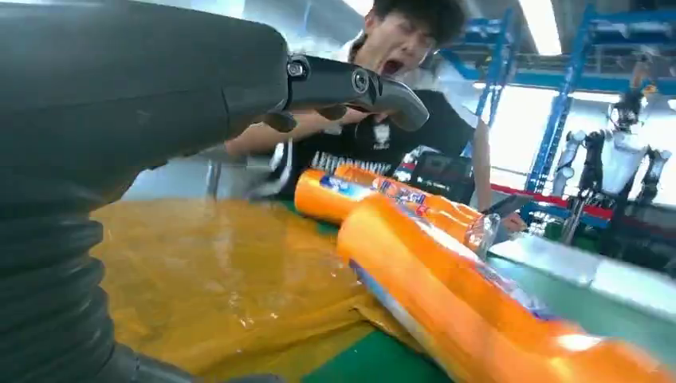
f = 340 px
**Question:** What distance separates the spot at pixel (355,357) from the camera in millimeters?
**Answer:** approximately 221 mm

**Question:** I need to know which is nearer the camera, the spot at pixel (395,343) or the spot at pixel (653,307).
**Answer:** the spot at pixel (395,343)

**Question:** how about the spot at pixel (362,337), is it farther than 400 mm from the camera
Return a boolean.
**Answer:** false

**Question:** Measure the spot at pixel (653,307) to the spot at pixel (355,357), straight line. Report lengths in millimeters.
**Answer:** approximately 488 mm

